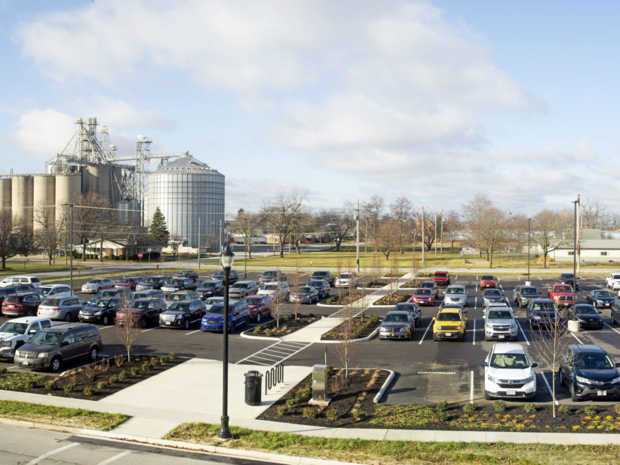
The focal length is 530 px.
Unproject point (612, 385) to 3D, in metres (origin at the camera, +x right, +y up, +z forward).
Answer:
(9.06, -4.58, 15.54)

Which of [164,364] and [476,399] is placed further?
[164,364]

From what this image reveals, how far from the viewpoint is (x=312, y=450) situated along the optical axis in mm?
12614

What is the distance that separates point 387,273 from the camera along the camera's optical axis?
5962cm

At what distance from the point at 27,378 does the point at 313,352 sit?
11.2m

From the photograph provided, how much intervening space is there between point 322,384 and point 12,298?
87.4 ft

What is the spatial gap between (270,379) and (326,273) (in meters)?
34.6

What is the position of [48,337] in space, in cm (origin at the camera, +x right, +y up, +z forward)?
(-1041, -421, 2191)

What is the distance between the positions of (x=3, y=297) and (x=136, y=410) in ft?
82.5

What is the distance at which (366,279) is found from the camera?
162ft

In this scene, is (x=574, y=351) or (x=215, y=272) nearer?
(x=574, y=351)

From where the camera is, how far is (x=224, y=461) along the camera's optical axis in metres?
12.2

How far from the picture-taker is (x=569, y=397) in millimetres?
16398

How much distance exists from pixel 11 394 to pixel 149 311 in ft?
46.2

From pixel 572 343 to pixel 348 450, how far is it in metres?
16.4

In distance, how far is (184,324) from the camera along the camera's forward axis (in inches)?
1199

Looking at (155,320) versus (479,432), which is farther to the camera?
(155,320)

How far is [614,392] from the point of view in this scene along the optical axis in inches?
613

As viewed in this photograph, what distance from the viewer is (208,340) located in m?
27.3

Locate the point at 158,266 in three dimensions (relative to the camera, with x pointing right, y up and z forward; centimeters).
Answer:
(-2114, -474, 7586)

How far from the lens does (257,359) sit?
22694 millimetres

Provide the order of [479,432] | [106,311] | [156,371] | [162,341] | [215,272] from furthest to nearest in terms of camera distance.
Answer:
[215,272]
[106,311]
[162,341]
[156,371]
[479,432]

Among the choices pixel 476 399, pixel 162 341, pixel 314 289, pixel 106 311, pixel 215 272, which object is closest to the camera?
pixel 476 399
